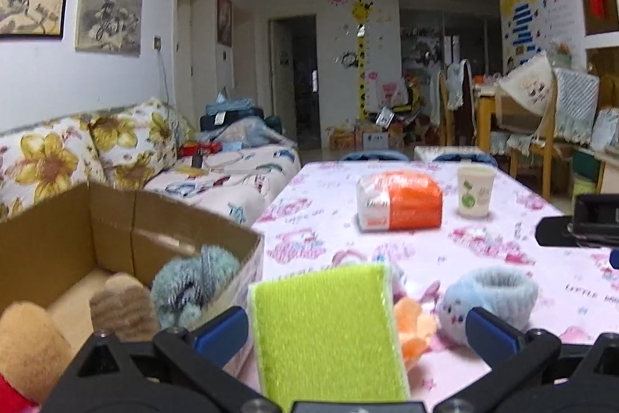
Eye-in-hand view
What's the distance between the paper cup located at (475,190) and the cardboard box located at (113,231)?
46.0 centimeters.

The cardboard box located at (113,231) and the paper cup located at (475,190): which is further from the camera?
The paper cup.

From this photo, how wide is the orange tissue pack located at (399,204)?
11.8 centimeters.

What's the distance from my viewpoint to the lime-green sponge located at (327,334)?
16.5 centimeters.

